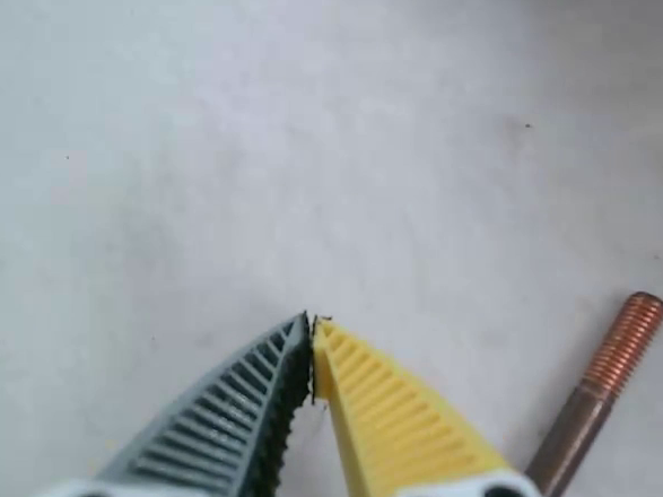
The point at column 544, row 250 has a depth from the camera of 6 inches.
Of the two, the point at column 345, row 226 and the point at column 49, row 365, the farther is the point at column 49, row 365.
Depth-wise, the point at column 593, row 390 exceeds the point at column 377, row 366 by 1 inch.
The point at column 420, row 256 has a depth from the camera of 7 inches.
The image puts the point at column 114, row 409 at a depth of 8 inches.
